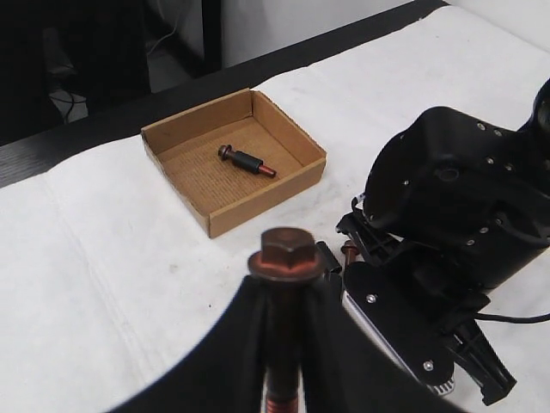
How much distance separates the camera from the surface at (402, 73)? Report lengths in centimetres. Maybe 67 centimetres.
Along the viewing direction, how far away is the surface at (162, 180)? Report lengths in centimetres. About 49 centimetres.
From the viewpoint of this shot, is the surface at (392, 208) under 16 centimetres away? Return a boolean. False
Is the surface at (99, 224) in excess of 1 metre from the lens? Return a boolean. False
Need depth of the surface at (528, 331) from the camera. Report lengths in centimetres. 39 centimetres from the camera.
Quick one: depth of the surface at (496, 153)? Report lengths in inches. Around 9 inches.
